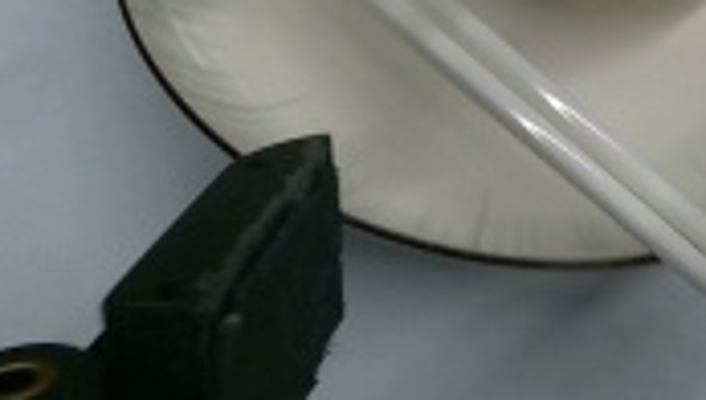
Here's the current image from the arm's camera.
Input: How far off is the surface at (242,316) from the plate at pixel (271,10)?
Output: 14.6 centimetres
Input: How far off is the surface at (157,116) from the surface at (42,193)?
Output: 2.8 centimetres
Input: How far off is the surface at (18,275) from the surface at (87,46)?
Output: 5.6 centimetres
Input: How far off is the surface at (157,59) from the surface at (446,393)?
Output: 8.4 centimetres
Input: Does the plate at pixel (271,10) appear deeper in the image than the surface at (446,393)? (yes/no)
Output: yes
